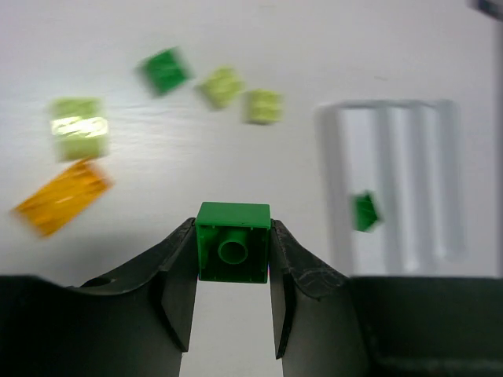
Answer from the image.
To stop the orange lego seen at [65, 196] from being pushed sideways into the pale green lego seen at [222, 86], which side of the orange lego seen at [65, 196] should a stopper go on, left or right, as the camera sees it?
right

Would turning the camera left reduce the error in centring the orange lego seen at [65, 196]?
yes

